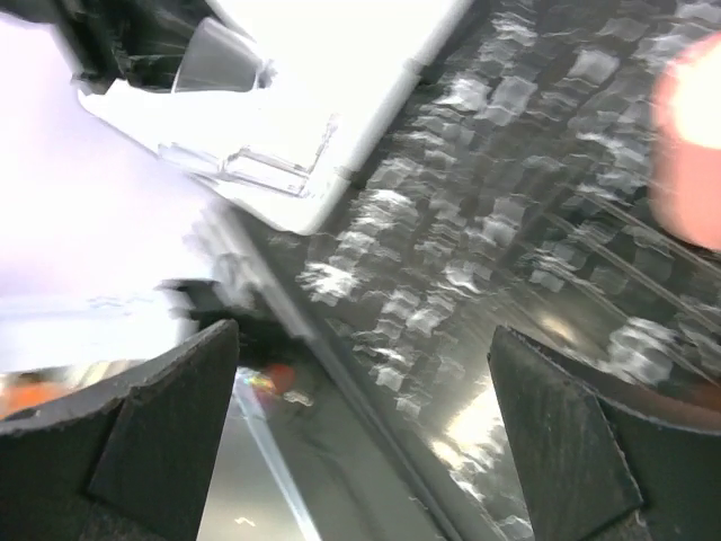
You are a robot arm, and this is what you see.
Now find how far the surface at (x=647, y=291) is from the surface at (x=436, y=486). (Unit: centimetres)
24.3
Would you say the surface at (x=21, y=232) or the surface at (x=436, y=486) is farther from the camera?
surface at (x=21, y=232)
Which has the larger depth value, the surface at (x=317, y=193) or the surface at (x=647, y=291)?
surface at (x=317, y=193)
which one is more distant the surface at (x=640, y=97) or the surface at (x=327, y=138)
surface at (x=327, y=138)
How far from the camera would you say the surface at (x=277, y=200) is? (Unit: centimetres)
54.3
